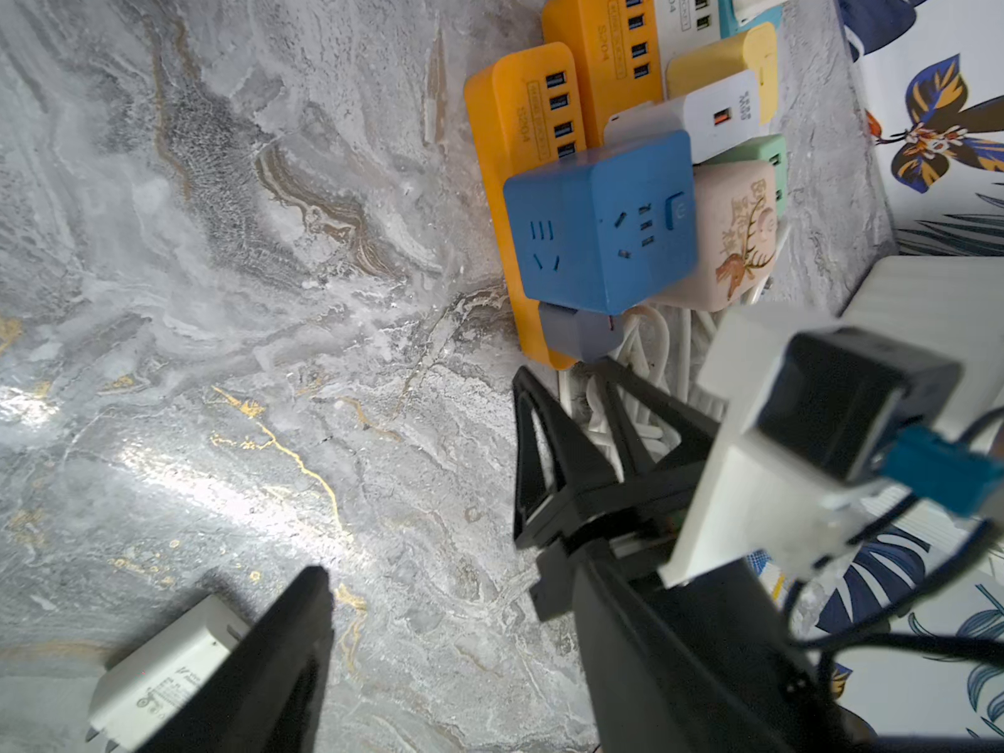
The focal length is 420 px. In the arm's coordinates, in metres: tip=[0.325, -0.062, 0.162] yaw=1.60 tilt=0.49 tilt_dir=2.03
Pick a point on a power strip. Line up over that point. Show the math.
Power strip: pixel (610, 32)
Going straight down, the gripper lands at: (332, 383)
Gap right in the picture ≈ 0.149 m
Gap up in the picture ≈ 0.166 m
Picture right, in the arm's axes = (cos(yaw), sin(yaw)) = (cos(1.60), sin(1.60)) = (-0.029, 1.000)
Picture up, in the arm's axes = (-sin(yaw), cos(yaw)) = (-1.000, -0.029)
Move = gap right × picture right + gap up × picture up = 0.149 × (-0.029, 1.000) + 0.166 × (-1.000, -0.029) = (-0.170, 0.144) m
Target = tip + move = (0.325, -0.062) + (-0.170, 0.144) = (0.155, 0.082) m
Distance to move = √((-0.170)² + 0.144²) = 0.223 m
Lined up before the move (within 0.02 m)? 0.223 ≥ 0.02, so no
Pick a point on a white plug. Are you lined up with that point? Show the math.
White plug: pixel (715, 111)
Going straight down, the gripper lands at: (332, 383)
Gap right in the picture ≈ 0.165 m
Gap up in the picture ≈ 0.122 m
Picture right, in the arm's axes = (cos(yaw), sin(yaw)) = (cos(1.60), sin(1.60)) = (-0.029, 1.000)
Picture up, in the arm's axes = (-sin(yaw), cos(yaw)) = (-1.000, -0.029)
Move = gap right × picture right + gap up × picture up = 0.165 × (-0.029, 1.000) + 0.122 × (-1.000, -0.029) = (-0.127, 0.161) m
Target = tip + move = (0.325, -0.062) + (-0.127, 0.161) = (0.198, 0.099) m
Distance to move = √((-0.127)² + 0.161²) = 0.205 m
Lined up (within 0.02 m)? 0.205 ≥ 0.02, so no
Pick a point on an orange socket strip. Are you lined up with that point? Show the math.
Orange socket strip: pixel (523, 98)
Going straight down, the gripper lands at: (332, 383)
Gap right in the picture ≈ 0.097 m
Gap up in the picture ≈ 0.132 m
Picture right, in the arm's axes = (cos(yaw), sin(yaw)) = (cos(1.60), sin(1.60)) = (-0.029, 1.000)
Picture up, in the arm's axes = (-sin(yaw), cos(yaw)) = (-1.000, -0.029)
Move = gap right × picture right + gap up × picture up = 0.097 × (-0.029, 1.000) + 0.132 × (-1.000, -0.029) = (-0.135, 0.093) m
Target = tip + move = (0.325, -0.062) + (-0.135, 0.093) = (0.190, 0.031) m
Distance to move = √((-0.135)² + 0.093²) = 0.164 m
Lined up (within 0.02 m)? 0.164 ≥ 0.02, so no
